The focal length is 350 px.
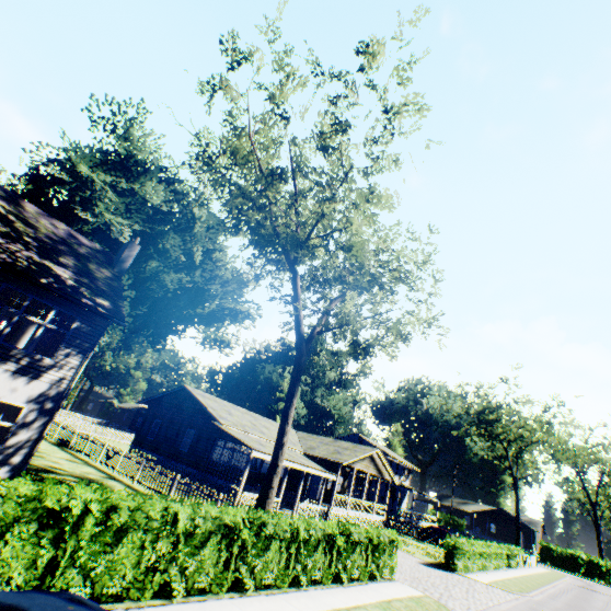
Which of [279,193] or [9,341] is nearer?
[279,193]

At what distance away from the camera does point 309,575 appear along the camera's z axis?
1095 cm

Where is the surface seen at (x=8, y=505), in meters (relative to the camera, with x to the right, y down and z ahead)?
(-4.53, 3.05, 5.60)

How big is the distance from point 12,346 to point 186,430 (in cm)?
1664

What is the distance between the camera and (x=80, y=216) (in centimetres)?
3728

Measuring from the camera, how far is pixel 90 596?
6.52 metres

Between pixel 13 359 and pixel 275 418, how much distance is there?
4752 centimetres

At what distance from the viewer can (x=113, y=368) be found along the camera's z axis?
75.4 metres

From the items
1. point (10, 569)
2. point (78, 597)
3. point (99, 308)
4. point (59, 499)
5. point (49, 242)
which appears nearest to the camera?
point (78, 597)

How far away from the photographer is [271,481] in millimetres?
15242

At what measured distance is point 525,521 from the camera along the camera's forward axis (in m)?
69.5

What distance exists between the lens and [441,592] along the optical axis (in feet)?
50.3

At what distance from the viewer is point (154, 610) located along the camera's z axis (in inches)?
275

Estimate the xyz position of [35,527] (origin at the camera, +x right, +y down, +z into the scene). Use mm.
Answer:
(-4365, 3597, 5924)

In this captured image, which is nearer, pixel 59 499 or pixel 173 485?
pixel 59 499

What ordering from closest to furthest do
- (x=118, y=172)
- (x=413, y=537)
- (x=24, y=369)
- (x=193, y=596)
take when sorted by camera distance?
1. (x=193, y=596)
2. (x=24, y=369)
3. (x=413, y=537)
4. (x=118, y=172)

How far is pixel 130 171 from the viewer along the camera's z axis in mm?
41484

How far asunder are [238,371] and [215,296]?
17.9 meters

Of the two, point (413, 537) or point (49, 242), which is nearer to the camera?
point (49, 242)

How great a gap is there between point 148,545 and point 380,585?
10.5 meters

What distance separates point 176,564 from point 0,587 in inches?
152

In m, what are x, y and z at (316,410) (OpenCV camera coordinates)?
(2.44, 20.95, 70.48)

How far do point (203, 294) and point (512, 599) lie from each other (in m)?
47.4
